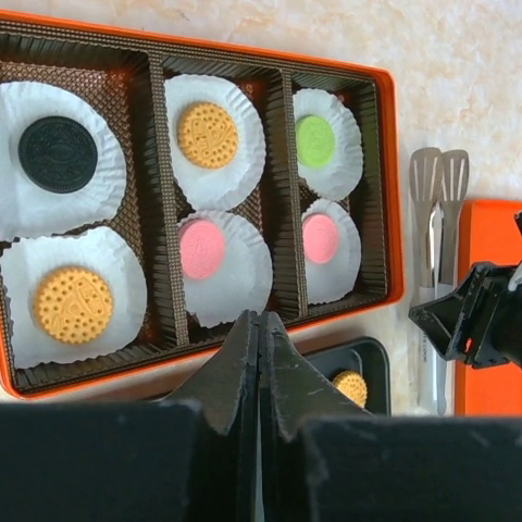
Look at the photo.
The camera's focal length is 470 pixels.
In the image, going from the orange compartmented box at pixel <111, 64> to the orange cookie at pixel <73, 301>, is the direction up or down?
down
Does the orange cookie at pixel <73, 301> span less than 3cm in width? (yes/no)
no
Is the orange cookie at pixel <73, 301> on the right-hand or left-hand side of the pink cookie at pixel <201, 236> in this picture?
left
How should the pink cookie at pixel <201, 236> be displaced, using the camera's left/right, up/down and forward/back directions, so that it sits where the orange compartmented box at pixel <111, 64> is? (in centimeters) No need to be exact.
5cm left / 11cm up / 4cm back
